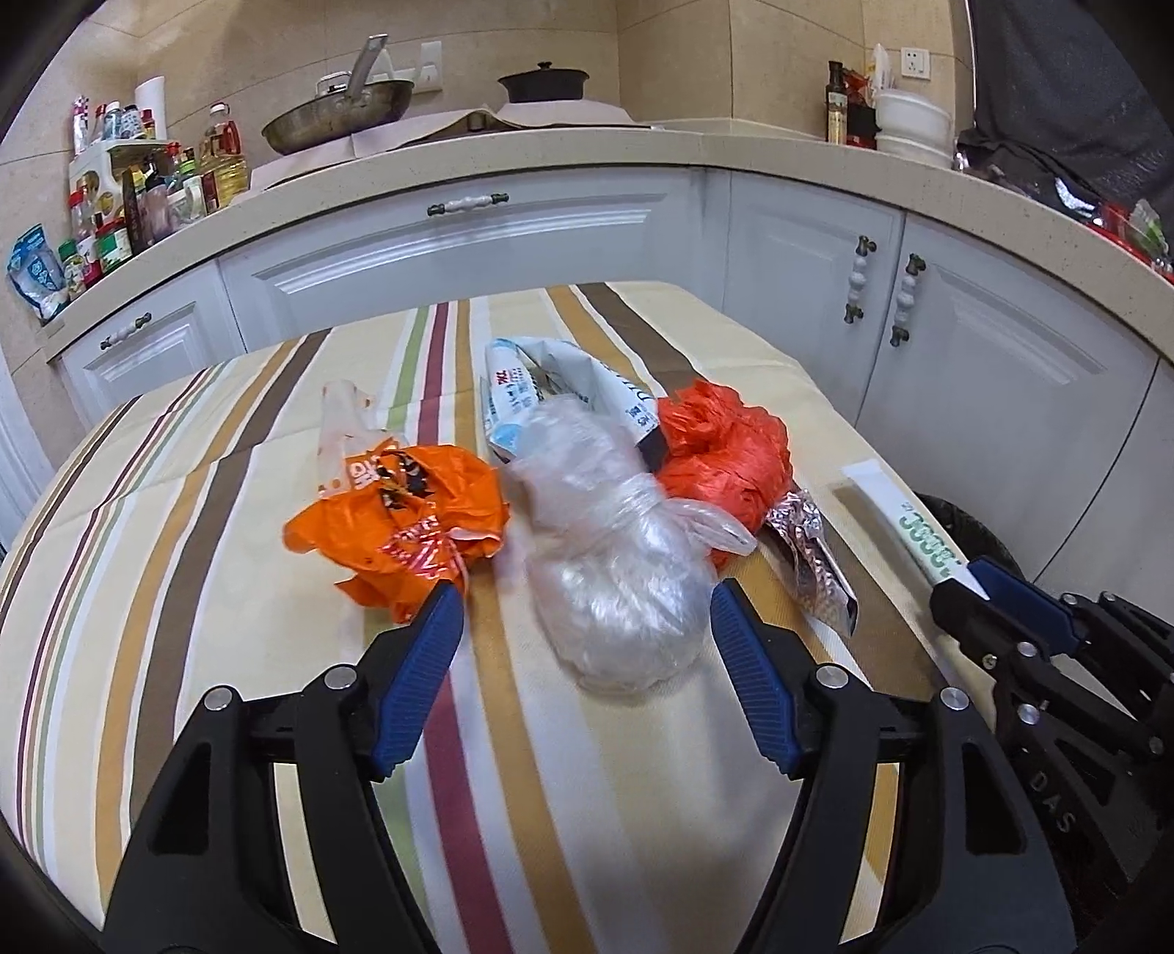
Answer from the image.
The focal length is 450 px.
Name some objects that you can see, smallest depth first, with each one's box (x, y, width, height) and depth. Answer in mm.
1. clear plastic bag: [511, 396, 245, 296]; 115 mm
2. silver foil wrapper: [765, 487, 93, 151]; 126 mm
3. orange plastic bag: [283, 441, 225, 181]; 130 mm
4. orange plastic bag: [656, 379, 136, 155]; 147 mm
5. clear plastic bag: [317, 380, 89, 118]; 187 mm
6. white blue plastic package: [481, 338, 61, 124]; 204 mm

